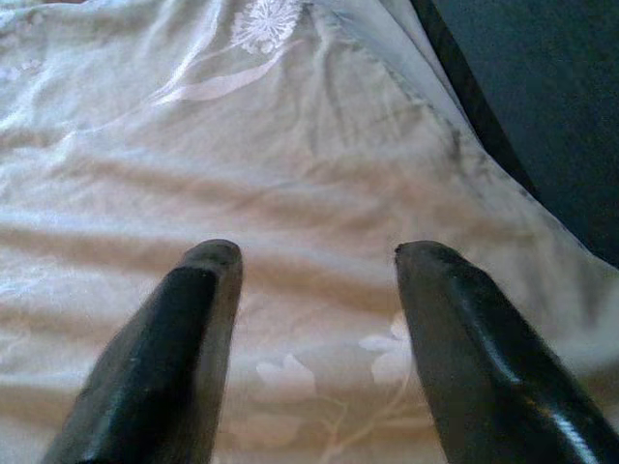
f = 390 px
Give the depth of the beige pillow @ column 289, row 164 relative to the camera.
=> 23.0 cm
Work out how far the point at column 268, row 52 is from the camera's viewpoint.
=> 27.5 cm
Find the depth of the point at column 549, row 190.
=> 30.2 cm
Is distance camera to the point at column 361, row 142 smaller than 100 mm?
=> No
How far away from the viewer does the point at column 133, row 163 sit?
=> 24.3 cm
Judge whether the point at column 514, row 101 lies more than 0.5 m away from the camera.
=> No
